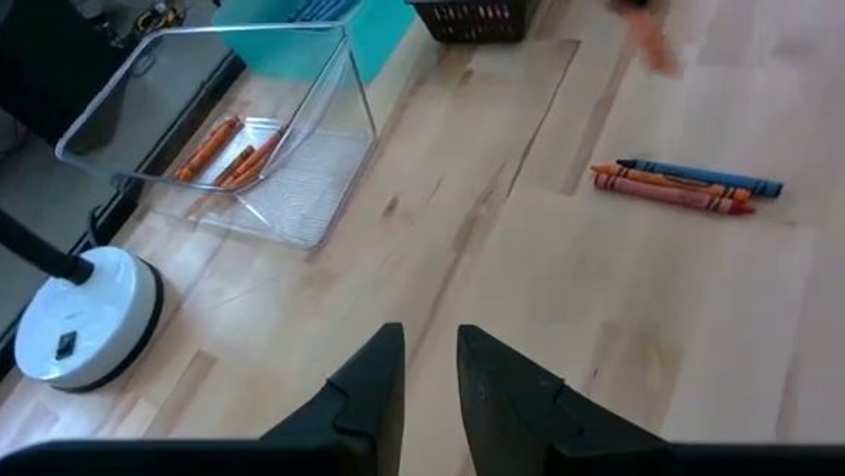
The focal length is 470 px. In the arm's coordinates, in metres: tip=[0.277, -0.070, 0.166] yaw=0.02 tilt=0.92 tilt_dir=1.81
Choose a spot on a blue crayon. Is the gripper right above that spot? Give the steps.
Blue crayon: at (763, 187)
Where the gripper would land: (498, 459)
Offset right in the picture: about 0.175 m
Offset up in the picture: about 0.140 m
Picture right, in the arm's axes = (cos(yaw), sin(yaw)) = (cos(0.02), sin(0.02)) = (1.000, 0.020)
Picture up, in the arm's axes = (-sin(yaw), cos(yaw)) = (-0.020, 1.000)
Move = offset right * picture right + offset up * picture up = 0.175 * (1.000, 0.020) + 0.140 * (-0.020, 1.000) = (0.172, 0.144) m
New position = tip + move = (0.277, -0.070) + (0.172, 0.144) = (0.449, 0.074) m
Distance to move = sqrt(0.172^2 + 0.144^2) = 0.224 m
Lined up (within 0.02 m)? 0.224 >= 0.02, so no
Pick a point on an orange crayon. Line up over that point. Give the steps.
Orange crayon: at (706, 187)
Where the gripper would land: (498, 459)
Offset right in the picture: about 0.147 m
Offset up in the picture: about 0.147 m
Picture right, in the arm's axes = (cos(yaw), sin(yaw)) = (cos(0.02), sin(0.02)) = (1.000, 0.020)
Picture up, in the arm's axes = (-sin(yaw), cos(yaw)) = (-0.020, 1.000)
Move = offset right * picture right + offset up * picture up = 0.147 * (1.000, 0.020) + 0.147 * (-0.020, 1.000) = (0.144, 0.150) m
New position = tip + move = (0.277, -0.070) + (0.144, 0.150) = (0.421, 0.080) m
Distance to move = sqrt(0.144^2 + 0.150^2) = 0.208 m
Lined up to begin with (within 0.02 m)? 0.208 >= 0.02, so no
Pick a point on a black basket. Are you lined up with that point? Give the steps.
Black basket: at (463, 22)
Where the gripper would land: (498, 459)
Offset right in the picture: about 0.015 m (as if seen from straight overhead; perspective puts the point's pixel left of the landing spot)
Offset up in the picture: about 0.352 m
Picture right, in the arm's axes = (cos(yaw), sin(yaw)) = (cos(0.02), sin(0.02)) = (1.000, 0.020)
Picture up, in the arm's axes = (-sin(yaw), cos(yaw)) = (-0.020, 1.000)
Move = offset right * picture right + offset up * picture up = 0.015 * (1.000, 0.020) + 0.352 * (-0.020, 1.000) = (0.008, 0.352) m
New position = tip + move = (0.277, -0.070) + (0.008, 0.352) = (0.285, 0.282) m
Distance to move = sqrt(0.008^2 + 0.352^2) = 0.352 m
Lined up (within 0.02 m)? 0.352 >= 0.02, so no
